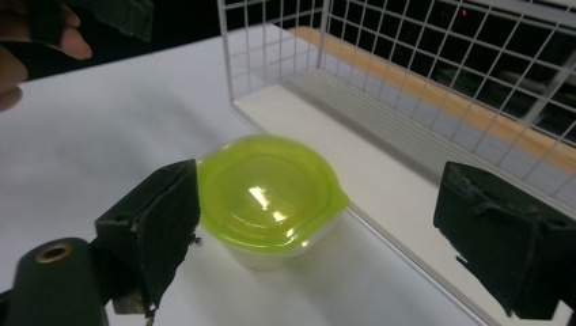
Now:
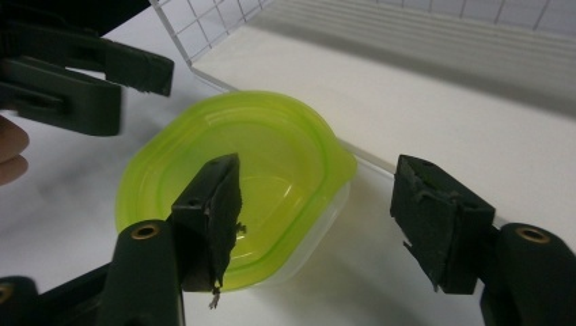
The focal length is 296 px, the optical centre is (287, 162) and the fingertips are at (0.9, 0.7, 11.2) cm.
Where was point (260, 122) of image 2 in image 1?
[290, 161]
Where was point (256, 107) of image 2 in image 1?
[289, 151]
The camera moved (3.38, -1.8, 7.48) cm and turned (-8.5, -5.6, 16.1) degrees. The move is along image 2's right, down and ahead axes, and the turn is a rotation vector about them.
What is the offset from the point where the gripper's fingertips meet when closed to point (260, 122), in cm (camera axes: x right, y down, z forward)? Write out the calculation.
Match in image 1: (290, 161)
Lens distortion: small
Corrected for the turn = (290, 161) rotated by (8.5, 5.6, -16.1) degrees = (312, 112)
Shift in x = 312 - 260 = 52 px
Pixels from centre = 312 - 287 = 25 px
Depth = (focal length · move right - pixels from centre · move ahead) / shift = (296 · 3.38 - 25 · 7.48) / 52 = (1000.48 - 187) / 52 = 813.48 / 52 = 15.6 cm
Right of the camera = (x - centre x) · depth / focal length = (260 - 287) · 15.6 / 296 = -1.4 cm
Down from the camera = (y - centre y) · depth / focal length = (122 - 162) · 15.6 / 296 = -2.1 cm
From the fingertips = (right, down, depth) - fingertips = (-1.4, -2.1, 15.6) - (0.9, 0.7, 11.2) = (-2.3, -2.8, 4.4) cm
Between the fingers? no
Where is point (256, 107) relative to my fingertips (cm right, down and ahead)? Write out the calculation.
Match in image 1: (289, 151)
Lens distortion: small
Corrected for the turn = (289, 151) rotated by (8.5, 5.6, -16.1) degrees = (309, 103)
Shift in x = 309 - 256 = 53 px
Pixels from centre = 309 - 287 = 22 px
Depth = (focal length · move right - pixels from centre · move ahead) / shift = (296 · 3.38 - 22 · 7.48) / 53 = (1000.48 - 164.56) / 53 = 835.92 / 53 = 15.8 cm
Right of the camera = (x - centre x) · depth / focal length = (256 - 287) · 15.8 / 296 = -1.7 cm
Down from the camera = (y - centre y) · depth / focal length = (107 - 162) · 15.8 / 296 = -2.9 cm
From the fingertips = (right, down, depth) - fingertips = (-1.7, -2.9, 15.8) - (0.9, 0.7, 11.2) = (-2.6, -3.6, 4.6) cm
Between the fingers? no
